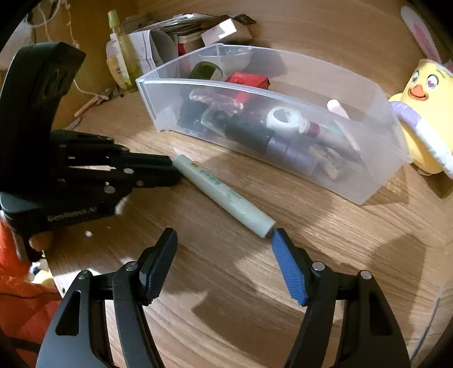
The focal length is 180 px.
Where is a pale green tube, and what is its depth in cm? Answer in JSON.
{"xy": [224, 192], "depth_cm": 13.4}
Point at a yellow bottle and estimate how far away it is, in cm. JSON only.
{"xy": [124, 52], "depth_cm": 23.7}
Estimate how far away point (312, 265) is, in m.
0.072
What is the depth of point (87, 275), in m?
0.060
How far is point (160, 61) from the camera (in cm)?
24.7
